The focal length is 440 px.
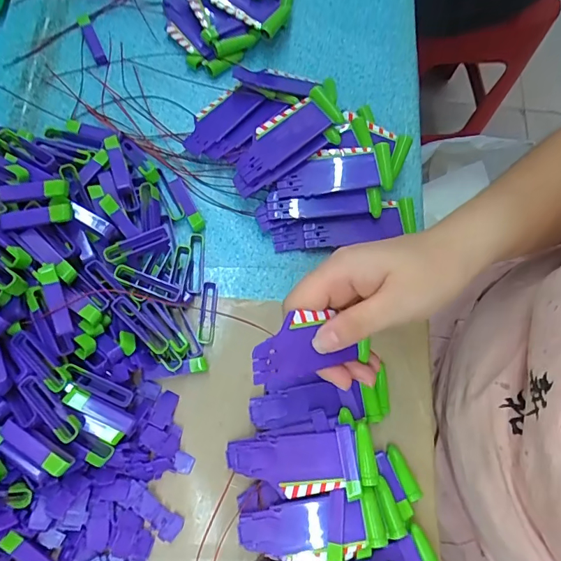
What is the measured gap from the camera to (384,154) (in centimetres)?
34.2

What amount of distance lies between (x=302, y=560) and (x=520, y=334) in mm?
220

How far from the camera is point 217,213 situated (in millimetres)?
357

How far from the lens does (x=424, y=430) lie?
337mm

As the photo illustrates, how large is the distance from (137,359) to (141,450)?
0.060 metres

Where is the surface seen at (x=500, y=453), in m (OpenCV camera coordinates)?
(0.149, 0.117, 0.301)

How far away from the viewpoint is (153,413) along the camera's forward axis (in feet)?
1.006

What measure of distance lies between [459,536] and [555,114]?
1.690m

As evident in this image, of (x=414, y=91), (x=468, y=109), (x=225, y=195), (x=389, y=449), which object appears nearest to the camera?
(x=389, y=449)

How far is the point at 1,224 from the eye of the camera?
0.289 m

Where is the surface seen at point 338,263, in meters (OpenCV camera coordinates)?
(0.033, -0.010, 0.254)

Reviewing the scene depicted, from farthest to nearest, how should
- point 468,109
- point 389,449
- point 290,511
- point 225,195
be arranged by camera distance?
1. point 468,109
2. point 225,195
3. point 389,449
4. point 290,511

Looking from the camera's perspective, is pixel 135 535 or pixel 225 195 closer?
pixel 135 535

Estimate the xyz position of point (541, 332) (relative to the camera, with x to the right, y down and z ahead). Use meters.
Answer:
(0.166, 0.033, 0.283)

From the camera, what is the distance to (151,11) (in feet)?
1.269

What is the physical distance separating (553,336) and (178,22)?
38.3 cm

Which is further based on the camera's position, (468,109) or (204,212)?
(468,109)

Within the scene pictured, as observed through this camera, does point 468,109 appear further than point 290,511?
Yes

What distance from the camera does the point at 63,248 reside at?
30.3cm

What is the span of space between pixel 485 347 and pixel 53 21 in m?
0.450

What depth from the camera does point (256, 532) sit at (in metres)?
0.286

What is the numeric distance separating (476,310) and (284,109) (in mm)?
232

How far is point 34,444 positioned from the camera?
26.1cm
